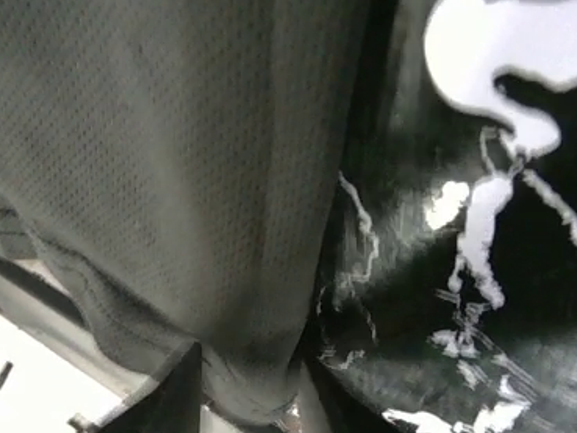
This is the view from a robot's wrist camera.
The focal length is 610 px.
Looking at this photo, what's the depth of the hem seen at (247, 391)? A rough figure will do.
Close to 14 cm.
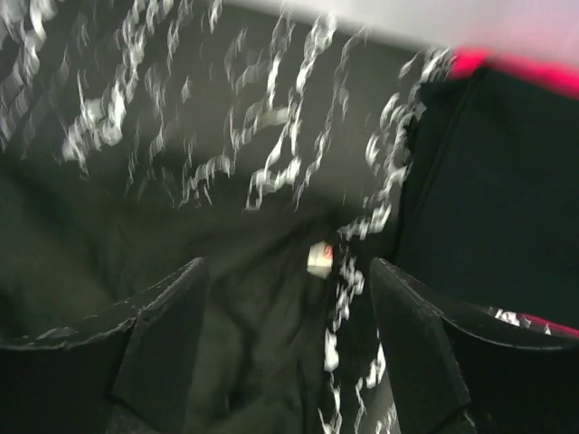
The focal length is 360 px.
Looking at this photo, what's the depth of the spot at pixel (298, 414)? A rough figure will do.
Close to 35 cm.
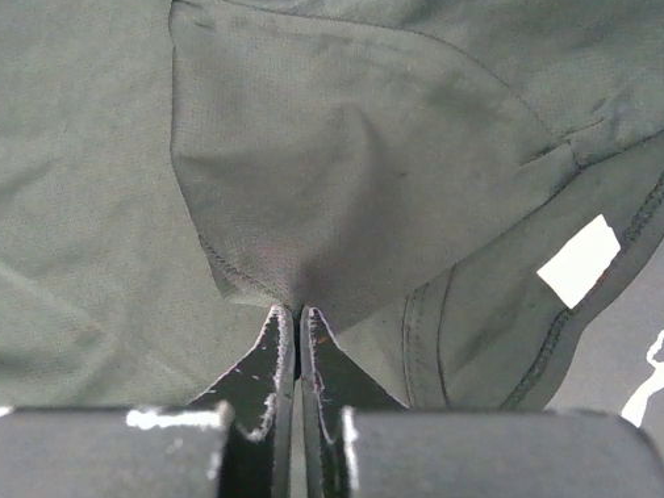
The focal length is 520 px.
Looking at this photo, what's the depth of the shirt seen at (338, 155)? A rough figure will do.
Close to 20 cm.
